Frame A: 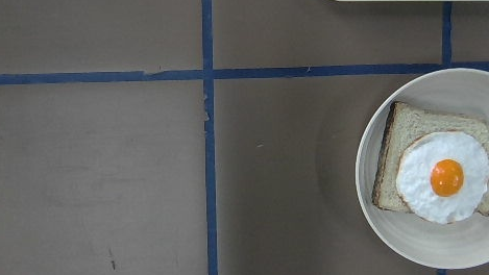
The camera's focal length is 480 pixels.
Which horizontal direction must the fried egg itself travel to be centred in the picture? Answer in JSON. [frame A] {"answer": "left"}
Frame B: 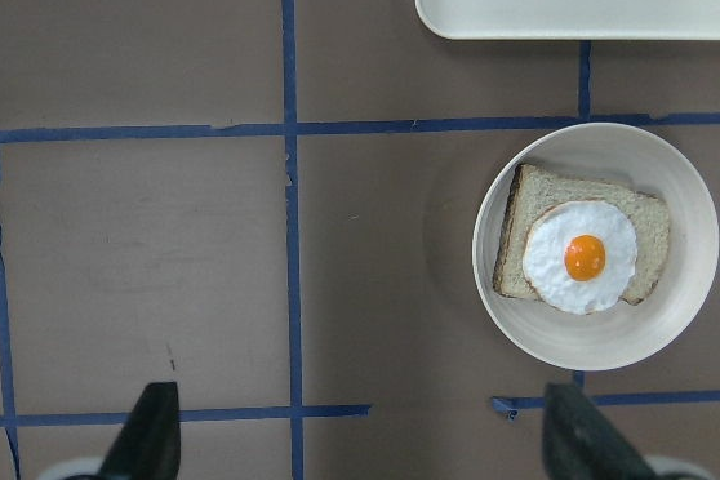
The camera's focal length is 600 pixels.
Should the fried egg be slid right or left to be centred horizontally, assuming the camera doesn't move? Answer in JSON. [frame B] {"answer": "left"}
